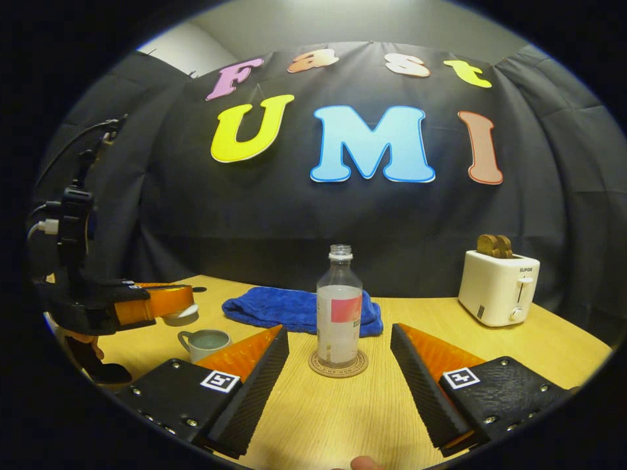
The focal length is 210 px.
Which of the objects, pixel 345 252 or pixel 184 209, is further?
pixel 184 209

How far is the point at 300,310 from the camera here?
1.304 ft

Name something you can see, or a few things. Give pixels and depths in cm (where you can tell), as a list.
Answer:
- white teapot lid [182, 314]
- white toaster [499, 287]: 24.8 cm
- round coaster [340, 372]: 22.3 cm
- wooden table [342, 418]
- blue towel [283, 307]: 40.8 cm
- clear water bottle [339, 313]

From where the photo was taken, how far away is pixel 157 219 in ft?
2.063

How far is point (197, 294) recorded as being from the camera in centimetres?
53.4

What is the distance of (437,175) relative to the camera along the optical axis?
47.9cm

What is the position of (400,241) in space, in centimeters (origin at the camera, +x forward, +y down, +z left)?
(51.2, 2.0, -22.6)

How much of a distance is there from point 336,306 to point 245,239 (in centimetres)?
48.6

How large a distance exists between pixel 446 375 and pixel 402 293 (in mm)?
509

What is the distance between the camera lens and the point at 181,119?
2.069ft

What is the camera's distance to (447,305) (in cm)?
41.6

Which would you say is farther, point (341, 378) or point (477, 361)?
point (341, 378)

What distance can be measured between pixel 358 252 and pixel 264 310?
291 millimetres

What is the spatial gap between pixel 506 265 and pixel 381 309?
1.004ft

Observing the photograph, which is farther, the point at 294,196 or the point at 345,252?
the point at 294,196

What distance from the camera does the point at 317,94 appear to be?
57.5 centimetres

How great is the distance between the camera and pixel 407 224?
50.5 cm

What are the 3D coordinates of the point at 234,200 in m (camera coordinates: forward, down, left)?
(0.643, -0.126, 0.260)
